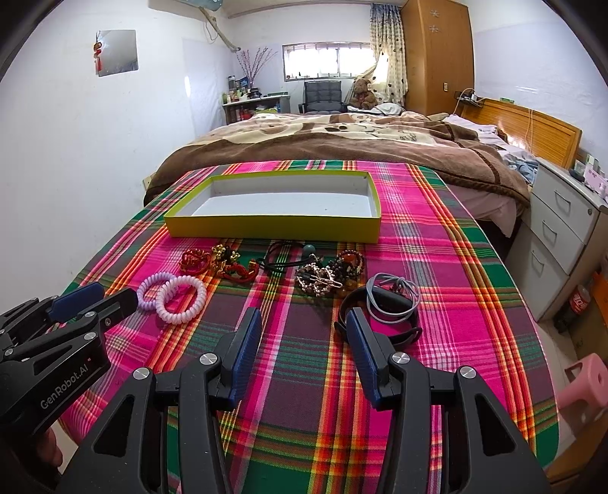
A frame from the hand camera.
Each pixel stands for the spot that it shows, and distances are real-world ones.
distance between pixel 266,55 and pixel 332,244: 322.6 centimeters.
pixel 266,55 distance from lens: 216.7 centimeters.
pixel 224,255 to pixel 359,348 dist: 18.6 centimeters.
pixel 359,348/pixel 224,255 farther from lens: Pixel 224,255.
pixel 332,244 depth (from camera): 26.0 centimeters.
